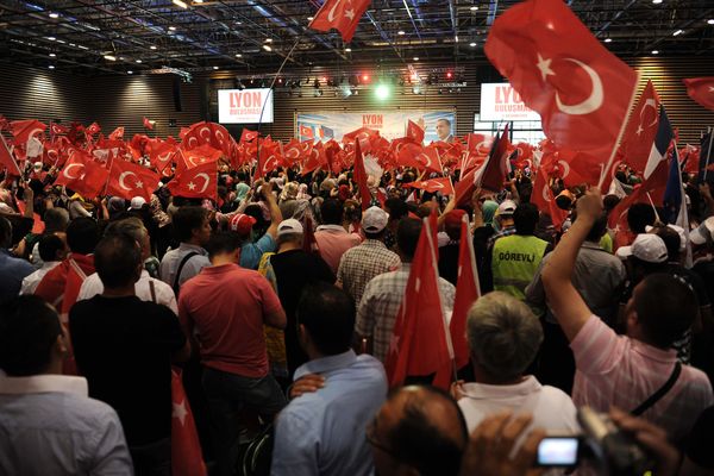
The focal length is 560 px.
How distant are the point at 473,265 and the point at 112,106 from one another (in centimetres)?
3072

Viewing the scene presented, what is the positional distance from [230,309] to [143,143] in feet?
46.1

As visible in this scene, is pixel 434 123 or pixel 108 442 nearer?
pixel 108 442

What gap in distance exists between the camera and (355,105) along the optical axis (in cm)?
2720

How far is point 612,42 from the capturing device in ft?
73.9

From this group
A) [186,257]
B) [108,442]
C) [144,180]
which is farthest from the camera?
[144,180]

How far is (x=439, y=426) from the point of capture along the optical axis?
1.23 metres

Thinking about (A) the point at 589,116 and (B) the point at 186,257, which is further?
(B) the point at 186,257

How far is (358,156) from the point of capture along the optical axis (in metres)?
6.75

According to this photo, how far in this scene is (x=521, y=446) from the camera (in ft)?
3.63

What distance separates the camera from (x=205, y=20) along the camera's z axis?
1903 cm

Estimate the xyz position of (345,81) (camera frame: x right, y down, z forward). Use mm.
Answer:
(-522, -7225, 26047)

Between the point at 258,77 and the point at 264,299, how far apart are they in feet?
78.9

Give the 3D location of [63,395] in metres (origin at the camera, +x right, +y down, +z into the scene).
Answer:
(-0.87, 0.47, 1.67)

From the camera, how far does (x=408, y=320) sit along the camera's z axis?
2158 mm

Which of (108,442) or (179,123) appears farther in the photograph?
(179,123)

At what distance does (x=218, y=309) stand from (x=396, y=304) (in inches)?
36.3

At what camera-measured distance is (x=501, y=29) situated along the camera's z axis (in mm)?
2781

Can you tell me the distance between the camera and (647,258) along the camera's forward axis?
3.04m

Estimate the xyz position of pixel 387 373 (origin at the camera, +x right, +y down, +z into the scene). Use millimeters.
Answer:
(129, 573, 2395)

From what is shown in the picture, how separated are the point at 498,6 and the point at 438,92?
8942mm

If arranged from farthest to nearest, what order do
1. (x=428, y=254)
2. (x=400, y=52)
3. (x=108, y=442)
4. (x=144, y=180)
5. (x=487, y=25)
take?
(x=400, y=52)
(x=487, y=25)
(x=144, y=180)
(x=428, y=254)
(x=108, y=442)

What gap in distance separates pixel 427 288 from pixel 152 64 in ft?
93.6
